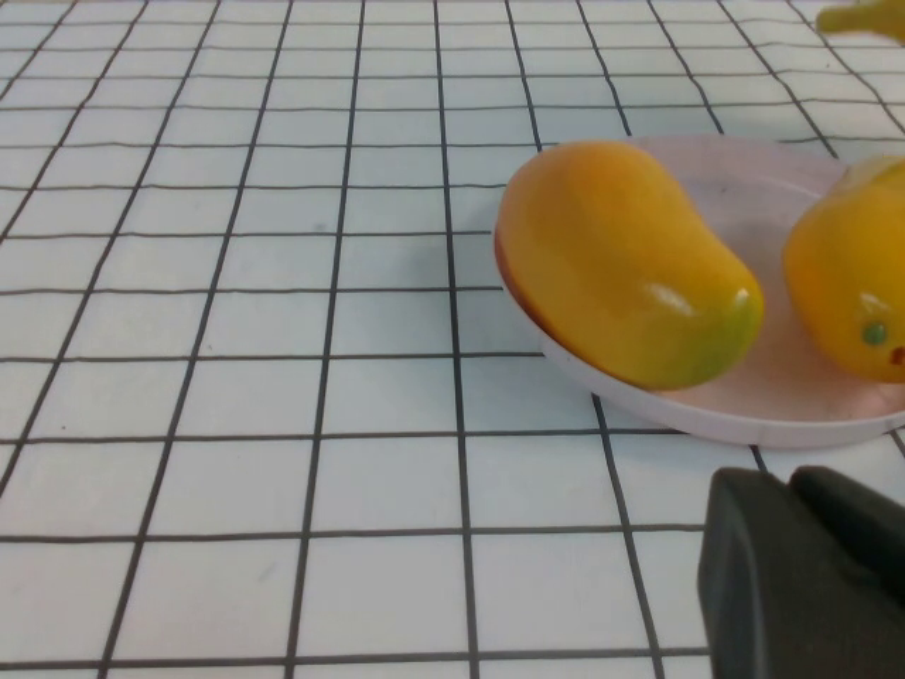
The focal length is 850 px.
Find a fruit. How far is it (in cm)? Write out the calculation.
Pixel: (611, 258)
Edge pixels: (546, 331), (695, 210)
Apparent size = √((695 − 546)² + (331 − 210)²) = 192 px
True size ≈ 6.2 cm
Distance = focal length × true size ÷ apparent size = 850 × 6.2 ÷ 192 = 27.4 cm
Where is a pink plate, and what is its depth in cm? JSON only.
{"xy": [784, 396], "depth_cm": 29.7}
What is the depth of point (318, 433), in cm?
28.8
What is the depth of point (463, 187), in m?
0.406
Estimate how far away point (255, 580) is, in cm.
24.6
